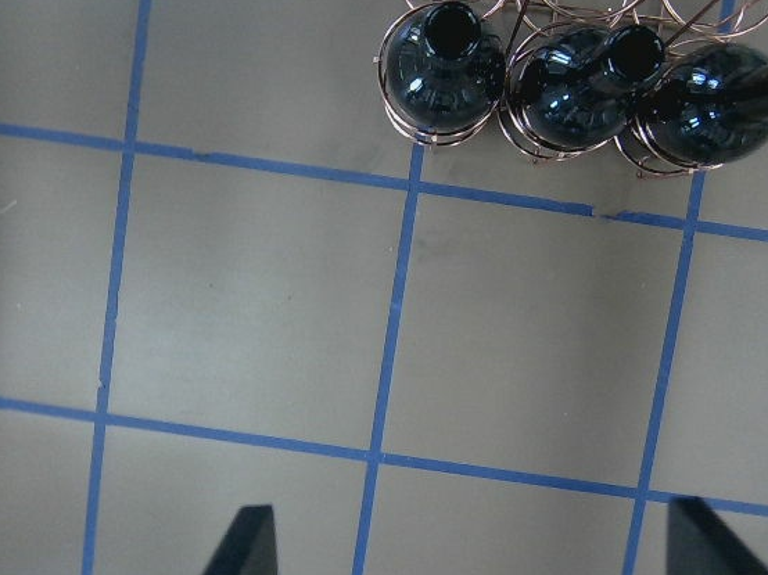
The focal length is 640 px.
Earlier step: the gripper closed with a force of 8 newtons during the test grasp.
Which vertical way does the arm shift, in its camera's picture, to aim straight at the bottles seen at (582, 79)?
Answer:
Move the hand up.
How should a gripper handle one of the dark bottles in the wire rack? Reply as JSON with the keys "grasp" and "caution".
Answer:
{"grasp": "Hold the bottle firmly by its neck and lift it slowly out of the rack", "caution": "Avoid knocking the neighbouring bottles or catching the wire loops"}
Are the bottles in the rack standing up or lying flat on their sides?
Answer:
The bottles are standing in the rack with their necks pointing up.
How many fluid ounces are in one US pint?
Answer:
16 fluid ounces
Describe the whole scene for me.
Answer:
The camera looks down on a plain grey surface marked with a grid of blue lines. At the top, a copper-coloured wire rack holds a row of dark, shiny bottles. Blurry dark gripper parts show at the bottom edge, and the rest of the surface is empty.
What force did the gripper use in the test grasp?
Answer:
8 newtons
The bottles seen at (582, 79) right of the gripper?
Answer:
yes
